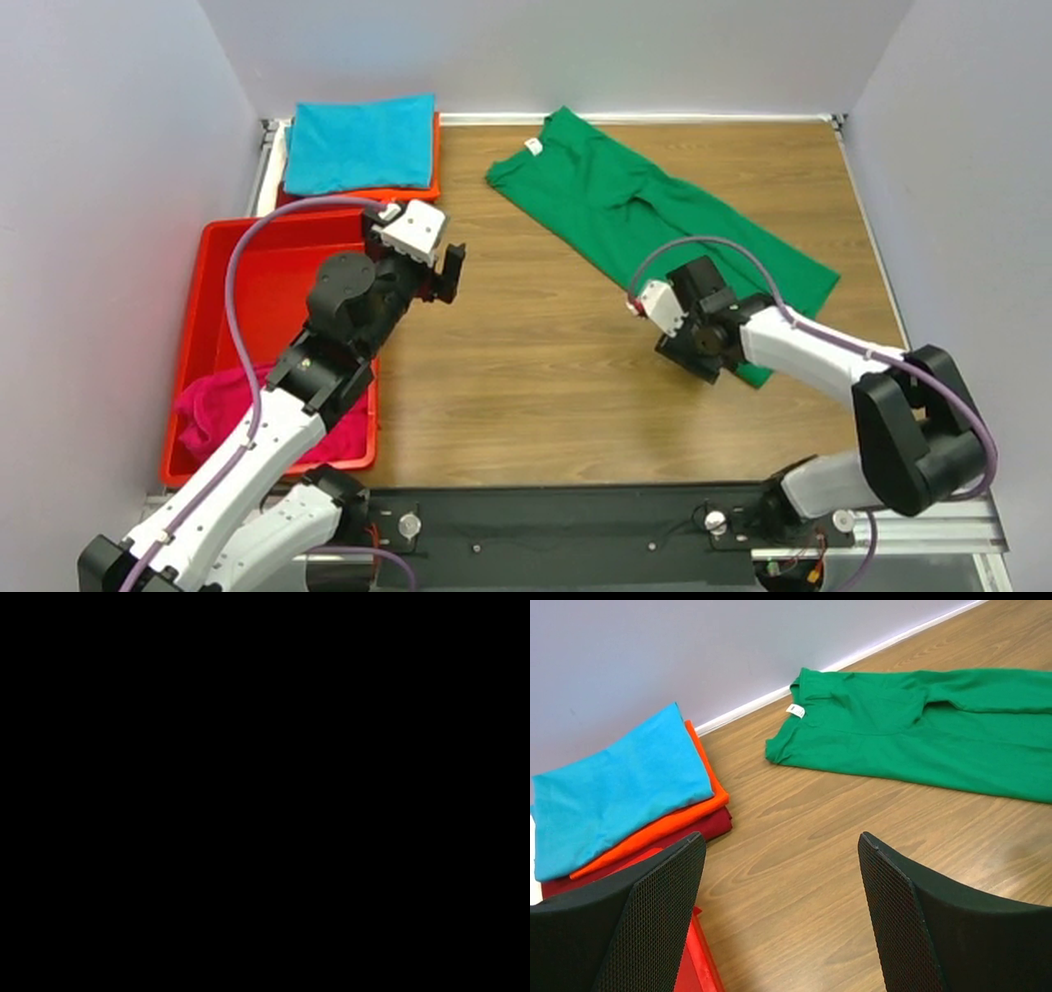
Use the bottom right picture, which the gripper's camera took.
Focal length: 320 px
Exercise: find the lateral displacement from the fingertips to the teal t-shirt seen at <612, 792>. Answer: 10.2 inches left
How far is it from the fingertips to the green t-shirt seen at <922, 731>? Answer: 16.6 inches
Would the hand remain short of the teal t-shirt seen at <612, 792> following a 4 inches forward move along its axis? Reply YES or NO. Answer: YES
